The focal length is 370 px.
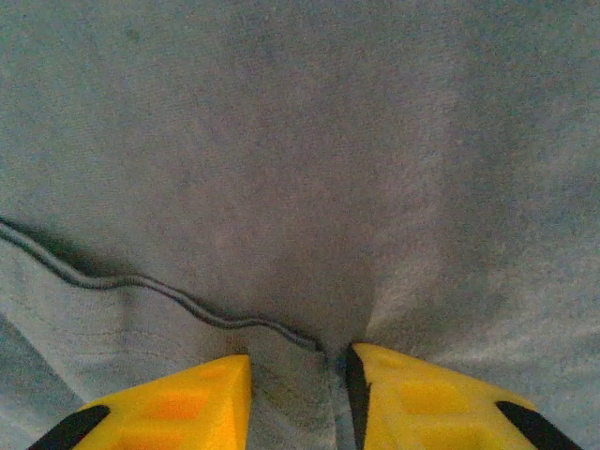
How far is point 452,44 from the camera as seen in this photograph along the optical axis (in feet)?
0.201

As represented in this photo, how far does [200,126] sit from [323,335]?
0.183 feet

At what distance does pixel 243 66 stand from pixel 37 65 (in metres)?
0.047

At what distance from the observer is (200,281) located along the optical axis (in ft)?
0.297

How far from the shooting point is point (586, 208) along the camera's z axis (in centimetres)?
6.6

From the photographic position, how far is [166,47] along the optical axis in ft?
0.235

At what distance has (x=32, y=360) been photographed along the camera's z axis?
0.121 meters

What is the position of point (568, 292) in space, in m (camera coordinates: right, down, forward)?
(0.055, 0.013, 0.073)

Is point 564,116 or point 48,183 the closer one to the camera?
point 564,116

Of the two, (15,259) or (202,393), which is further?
(15,259)

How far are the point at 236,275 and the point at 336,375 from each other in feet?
0.119

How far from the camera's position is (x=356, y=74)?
0.066m

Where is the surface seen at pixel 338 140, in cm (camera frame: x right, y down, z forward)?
(0.8, -1.7, 7.1)

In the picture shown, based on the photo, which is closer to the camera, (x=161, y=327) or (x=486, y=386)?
(x=486, y=386)

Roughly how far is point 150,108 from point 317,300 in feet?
0.183

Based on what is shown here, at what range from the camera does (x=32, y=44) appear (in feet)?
0.255

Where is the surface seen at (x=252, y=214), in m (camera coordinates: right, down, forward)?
(-0.009, -0.003, 0.082)

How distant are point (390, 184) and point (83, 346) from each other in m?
0.095

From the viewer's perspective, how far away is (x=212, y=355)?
0.097 meters

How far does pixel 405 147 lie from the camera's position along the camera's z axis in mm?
69

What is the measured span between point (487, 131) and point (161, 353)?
0.095 meters
